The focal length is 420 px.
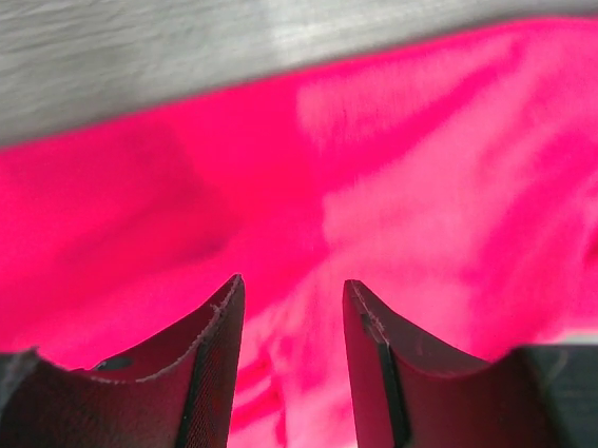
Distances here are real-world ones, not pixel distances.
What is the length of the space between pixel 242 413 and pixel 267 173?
122mm

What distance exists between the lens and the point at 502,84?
18.7cm

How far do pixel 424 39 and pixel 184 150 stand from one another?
0.336ft

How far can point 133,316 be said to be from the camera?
0.156 m

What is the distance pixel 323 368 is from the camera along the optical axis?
0.212 m

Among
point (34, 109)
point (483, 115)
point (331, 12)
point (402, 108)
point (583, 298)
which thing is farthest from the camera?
point (583, 298)

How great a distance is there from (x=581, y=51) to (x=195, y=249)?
0.200m

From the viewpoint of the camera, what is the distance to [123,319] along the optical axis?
15.5 cm

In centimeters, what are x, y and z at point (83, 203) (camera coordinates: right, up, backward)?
(-6.9, 0.6, -13.4)

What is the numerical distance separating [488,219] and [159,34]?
0.181 m

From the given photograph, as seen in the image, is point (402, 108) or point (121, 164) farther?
point (402, 108)

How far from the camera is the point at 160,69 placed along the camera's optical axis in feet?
0.430

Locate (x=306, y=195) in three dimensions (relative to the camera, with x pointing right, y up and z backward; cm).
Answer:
(0.3, 1.1, -16.5)

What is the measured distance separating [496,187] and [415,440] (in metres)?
0.183

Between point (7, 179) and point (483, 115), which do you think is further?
point (483, 115)

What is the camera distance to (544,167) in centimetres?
21.6

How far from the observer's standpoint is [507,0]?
0.558 feet

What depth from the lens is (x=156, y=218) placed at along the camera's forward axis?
14.5 centimetres

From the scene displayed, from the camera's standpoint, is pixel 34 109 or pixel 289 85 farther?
pixel 289 85

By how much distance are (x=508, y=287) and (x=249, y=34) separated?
0.201 meters

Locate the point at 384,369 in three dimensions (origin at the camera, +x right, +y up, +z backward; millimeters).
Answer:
(16, -27, -77)

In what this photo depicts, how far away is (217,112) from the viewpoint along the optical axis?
0.140 meters

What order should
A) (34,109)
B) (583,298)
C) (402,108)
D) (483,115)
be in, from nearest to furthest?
(34,109), (402,108), (483,115), (583,298)
